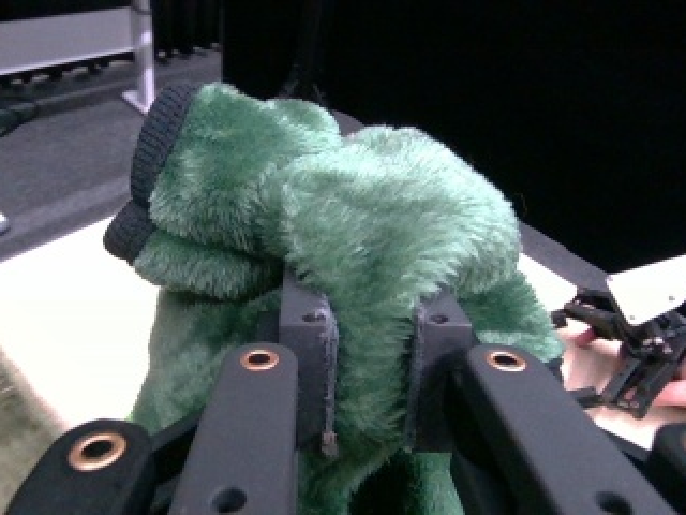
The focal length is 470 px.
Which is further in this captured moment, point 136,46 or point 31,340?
point 136,46

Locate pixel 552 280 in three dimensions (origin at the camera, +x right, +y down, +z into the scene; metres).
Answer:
(0.265, 0.029, 0.610)

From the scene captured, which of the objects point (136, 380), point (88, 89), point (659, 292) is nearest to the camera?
point (136, 380)

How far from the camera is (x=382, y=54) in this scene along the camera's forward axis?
4.414ft

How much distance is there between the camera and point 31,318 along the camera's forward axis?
397 millimetres

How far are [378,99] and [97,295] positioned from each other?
116.6 cm

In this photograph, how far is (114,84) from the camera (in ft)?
6.450

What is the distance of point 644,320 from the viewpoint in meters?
0.407

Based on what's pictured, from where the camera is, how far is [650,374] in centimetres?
46.2

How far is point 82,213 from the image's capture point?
1394 millimetres

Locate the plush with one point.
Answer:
[341,245]

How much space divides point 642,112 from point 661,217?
0.201m

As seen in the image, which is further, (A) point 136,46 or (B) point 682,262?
(A) point 136,46

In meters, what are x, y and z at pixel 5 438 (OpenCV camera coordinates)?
(-0.247, 0.132, 0.322)

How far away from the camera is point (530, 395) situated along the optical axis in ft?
0.215

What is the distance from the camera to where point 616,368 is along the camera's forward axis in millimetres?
527

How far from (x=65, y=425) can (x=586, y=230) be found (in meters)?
1.031

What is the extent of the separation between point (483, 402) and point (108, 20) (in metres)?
1.918
